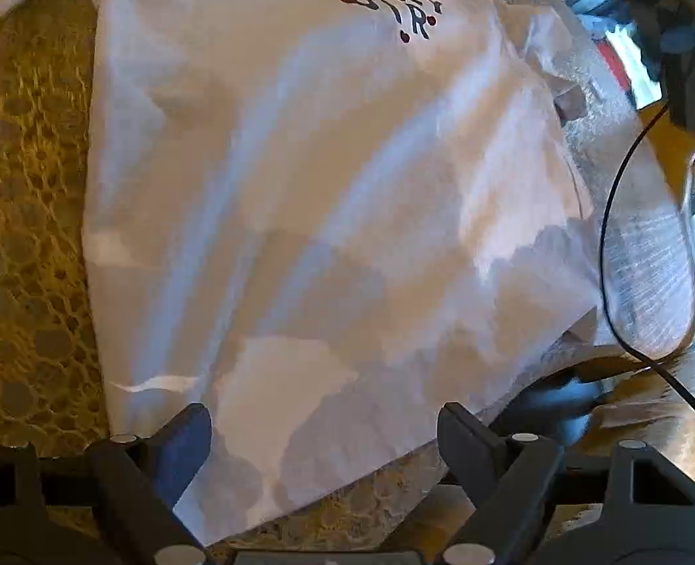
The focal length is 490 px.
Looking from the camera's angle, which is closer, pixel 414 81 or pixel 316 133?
pixel 316 133

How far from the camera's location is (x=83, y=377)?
0.446 feet

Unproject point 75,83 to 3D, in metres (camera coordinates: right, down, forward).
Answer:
(-0.106, -0.079, 0.158)

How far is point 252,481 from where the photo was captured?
6.23 inches

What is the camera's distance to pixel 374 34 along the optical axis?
10.45 inches

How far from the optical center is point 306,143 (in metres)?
0.210

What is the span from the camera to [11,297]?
127 mm

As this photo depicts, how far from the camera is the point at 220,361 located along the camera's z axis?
16.1 centimetres

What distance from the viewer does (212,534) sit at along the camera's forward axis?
0.145m

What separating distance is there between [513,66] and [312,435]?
0.369 m

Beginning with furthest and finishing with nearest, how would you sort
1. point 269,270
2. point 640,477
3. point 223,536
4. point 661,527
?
1. point 269,270
2. point 223,536
3. point 640,477
4. point 661,527

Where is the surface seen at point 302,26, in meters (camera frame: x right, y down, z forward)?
(-0.022, -0.134, 0.229)

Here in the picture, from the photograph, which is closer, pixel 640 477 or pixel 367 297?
pixel 640 477

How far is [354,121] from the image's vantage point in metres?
0.233

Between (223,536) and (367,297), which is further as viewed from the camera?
(367,297)

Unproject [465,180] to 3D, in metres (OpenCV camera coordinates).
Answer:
(0.071, -0.061, 0.280)

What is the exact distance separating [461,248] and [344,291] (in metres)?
0.088

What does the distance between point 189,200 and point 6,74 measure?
3.65 inches

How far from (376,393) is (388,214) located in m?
0.085

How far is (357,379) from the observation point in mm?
197

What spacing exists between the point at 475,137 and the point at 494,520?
27.6 cm

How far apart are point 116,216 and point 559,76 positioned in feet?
1.613

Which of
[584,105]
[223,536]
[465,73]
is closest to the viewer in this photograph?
[223,536]
